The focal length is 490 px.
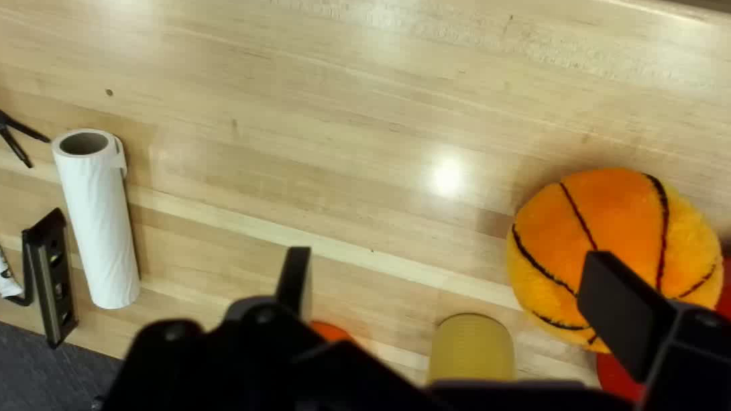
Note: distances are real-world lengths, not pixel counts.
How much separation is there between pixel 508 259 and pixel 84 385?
10.133 ft

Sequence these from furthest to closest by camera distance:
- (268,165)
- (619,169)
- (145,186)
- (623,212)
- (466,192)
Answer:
(145,186)
(268,165)
(466,192)
(619,169)
(623,212)

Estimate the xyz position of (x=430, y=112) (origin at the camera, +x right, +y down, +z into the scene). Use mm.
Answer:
(52, -74, 393)

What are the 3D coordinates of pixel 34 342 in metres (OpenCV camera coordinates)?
(-1.790, 0.745, 2.624)

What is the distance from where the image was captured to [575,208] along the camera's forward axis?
0.339 meters

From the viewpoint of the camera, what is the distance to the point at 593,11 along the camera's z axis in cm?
32.8

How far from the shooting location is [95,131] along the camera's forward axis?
1.559 feet

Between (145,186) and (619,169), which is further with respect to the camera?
(145,186)

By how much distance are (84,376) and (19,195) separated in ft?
8.618

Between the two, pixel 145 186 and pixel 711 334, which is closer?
pixel 711 334

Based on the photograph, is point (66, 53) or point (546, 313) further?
point (66, 53)

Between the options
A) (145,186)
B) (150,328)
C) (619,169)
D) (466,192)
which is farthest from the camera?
(145,186)

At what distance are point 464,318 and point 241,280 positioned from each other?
0.249m

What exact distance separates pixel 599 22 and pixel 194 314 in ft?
1.746

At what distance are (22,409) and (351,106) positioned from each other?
379.6cm

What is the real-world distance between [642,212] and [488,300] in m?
0.200

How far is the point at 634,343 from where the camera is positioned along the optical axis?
13.1 centimetres

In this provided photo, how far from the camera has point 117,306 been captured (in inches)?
22.30

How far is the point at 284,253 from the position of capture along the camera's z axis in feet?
1.698

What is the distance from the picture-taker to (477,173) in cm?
41.4

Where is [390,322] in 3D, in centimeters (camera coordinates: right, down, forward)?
(2.7, 12.9, 53.8)

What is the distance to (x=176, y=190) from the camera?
503 millimetres

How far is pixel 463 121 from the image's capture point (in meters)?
0.391
